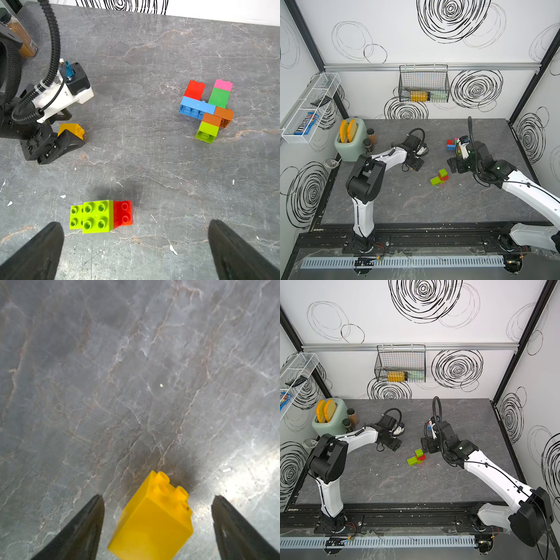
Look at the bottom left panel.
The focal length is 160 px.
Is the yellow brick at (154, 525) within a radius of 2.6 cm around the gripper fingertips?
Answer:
yes
